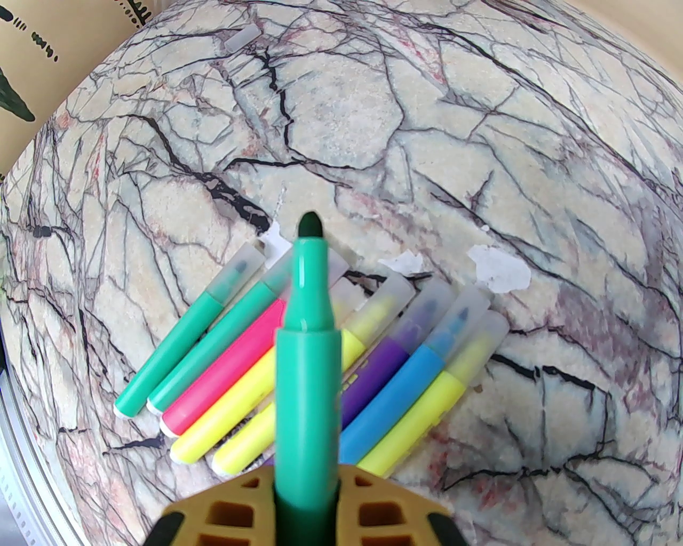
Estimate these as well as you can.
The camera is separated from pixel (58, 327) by 0.237 m.
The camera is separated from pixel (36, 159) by 0.362 m.
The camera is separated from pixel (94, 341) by 0.220 m.
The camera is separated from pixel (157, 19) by 0.404 m.
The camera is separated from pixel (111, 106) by 0.327 m.
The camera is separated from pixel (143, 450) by 0.182 m.
